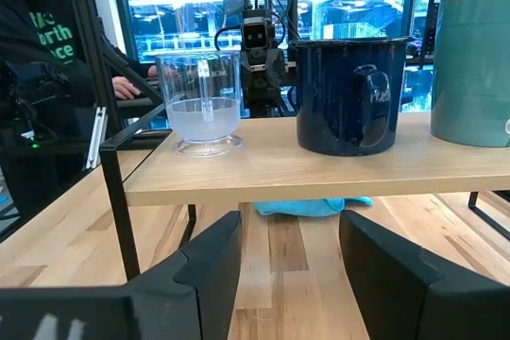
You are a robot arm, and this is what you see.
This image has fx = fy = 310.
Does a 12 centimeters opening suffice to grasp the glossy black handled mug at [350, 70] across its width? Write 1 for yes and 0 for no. 1
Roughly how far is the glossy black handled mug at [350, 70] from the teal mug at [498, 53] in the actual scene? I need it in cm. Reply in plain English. The direct distance between the glossy black handled mug at [350, 70] and the teal mug at [498, 53] works out to 11.6 centimeters.
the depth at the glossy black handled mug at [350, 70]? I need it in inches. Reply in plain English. From where the picture was taken, the glossy black handled mug at [350, 70] is about 8.6 inches away.
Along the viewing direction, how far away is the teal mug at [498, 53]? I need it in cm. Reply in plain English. The teal mug at [498, 53] is at a depth of 22.9 centimeters.
